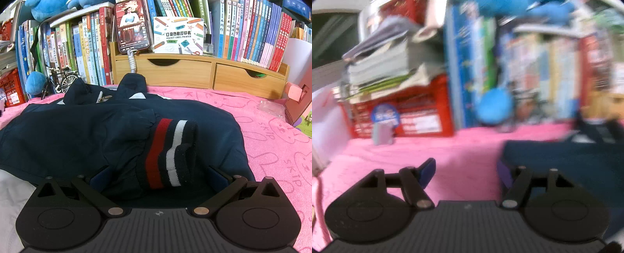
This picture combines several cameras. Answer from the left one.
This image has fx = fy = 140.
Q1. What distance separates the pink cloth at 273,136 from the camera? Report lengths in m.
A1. 0.199

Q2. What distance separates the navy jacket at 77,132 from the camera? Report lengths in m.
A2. 0.139

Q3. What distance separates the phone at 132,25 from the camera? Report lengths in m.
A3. 0.275

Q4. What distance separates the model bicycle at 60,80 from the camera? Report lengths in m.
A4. 0.345

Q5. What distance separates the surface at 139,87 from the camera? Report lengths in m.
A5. 0.263

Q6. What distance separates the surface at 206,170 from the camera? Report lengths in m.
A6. 0.121

